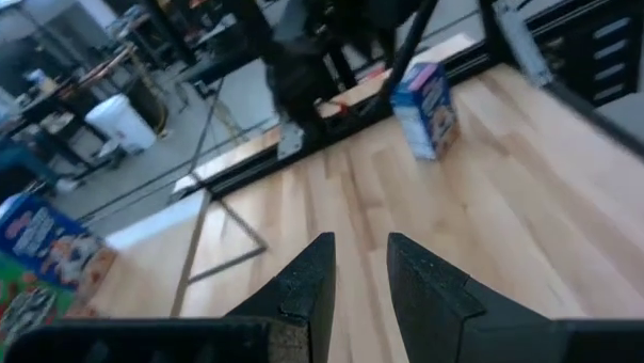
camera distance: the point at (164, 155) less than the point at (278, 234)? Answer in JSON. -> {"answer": false}
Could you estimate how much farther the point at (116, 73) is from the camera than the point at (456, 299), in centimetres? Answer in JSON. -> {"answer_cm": 462.1}
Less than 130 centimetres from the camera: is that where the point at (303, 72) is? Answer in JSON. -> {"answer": true}
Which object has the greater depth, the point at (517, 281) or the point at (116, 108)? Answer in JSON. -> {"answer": "point at (116, 108)"}
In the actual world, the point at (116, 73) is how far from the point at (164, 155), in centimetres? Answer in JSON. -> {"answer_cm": 188.3}
